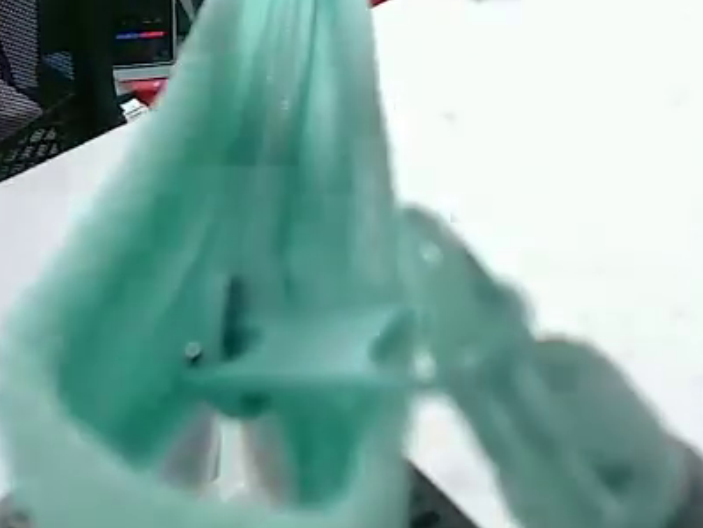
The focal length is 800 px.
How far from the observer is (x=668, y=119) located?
454 millimetres

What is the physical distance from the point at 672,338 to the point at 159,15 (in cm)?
108.2

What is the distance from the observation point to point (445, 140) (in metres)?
0.47

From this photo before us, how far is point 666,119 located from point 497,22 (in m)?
0.18

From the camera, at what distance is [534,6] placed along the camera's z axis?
1.988ft

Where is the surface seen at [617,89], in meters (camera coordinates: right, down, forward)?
(0.156, -0.104, 0.488)

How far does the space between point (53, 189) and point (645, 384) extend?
333 mm

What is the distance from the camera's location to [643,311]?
0.34 m

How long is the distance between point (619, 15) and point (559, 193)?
22.6 centimetres

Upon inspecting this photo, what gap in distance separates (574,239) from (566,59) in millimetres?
193

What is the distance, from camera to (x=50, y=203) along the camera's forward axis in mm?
448

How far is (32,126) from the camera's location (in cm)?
68.7

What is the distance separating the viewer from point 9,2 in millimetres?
620

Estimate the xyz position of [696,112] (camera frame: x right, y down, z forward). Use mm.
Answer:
(187, -83, 456)

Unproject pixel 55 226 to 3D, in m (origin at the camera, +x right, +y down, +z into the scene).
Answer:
(-0.164, -0.020, 0.428)

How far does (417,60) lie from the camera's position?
0.56 metres

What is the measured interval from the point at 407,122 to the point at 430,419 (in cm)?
23.7

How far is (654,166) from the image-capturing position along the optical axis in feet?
1.38
